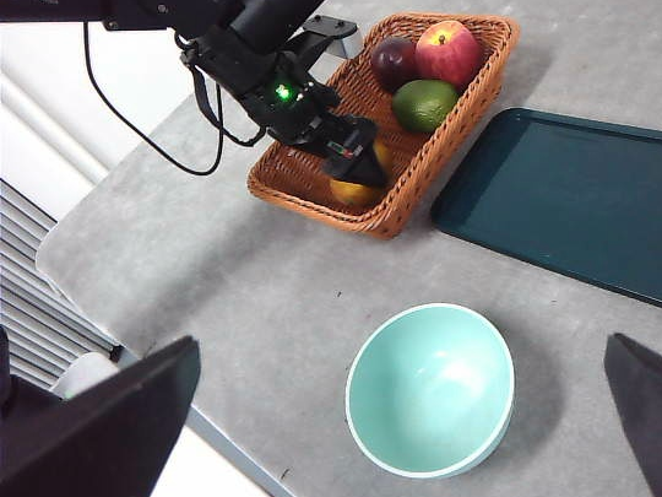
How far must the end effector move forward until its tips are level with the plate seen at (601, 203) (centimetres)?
34.2 cm
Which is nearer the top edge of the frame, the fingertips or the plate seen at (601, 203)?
the plate seen at (601, 203)
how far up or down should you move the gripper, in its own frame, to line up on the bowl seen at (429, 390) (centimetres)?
down 20.5 cm
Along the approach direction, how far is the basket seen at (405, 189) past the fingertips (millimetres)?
357 mm
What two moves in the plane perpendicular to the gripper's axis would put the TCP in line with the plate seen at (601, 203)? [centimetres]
right 17.0 cm; down 8.6 cm
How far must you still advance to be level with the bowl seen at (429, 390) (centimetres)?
24.5 cm
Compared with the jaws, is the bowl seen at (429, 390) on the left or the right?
right
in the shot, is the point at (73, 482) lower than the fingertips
yes
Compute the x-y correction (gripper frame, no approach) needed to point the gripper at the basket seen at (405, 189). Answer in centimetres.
right 0.3 cm; down 7.9 cm
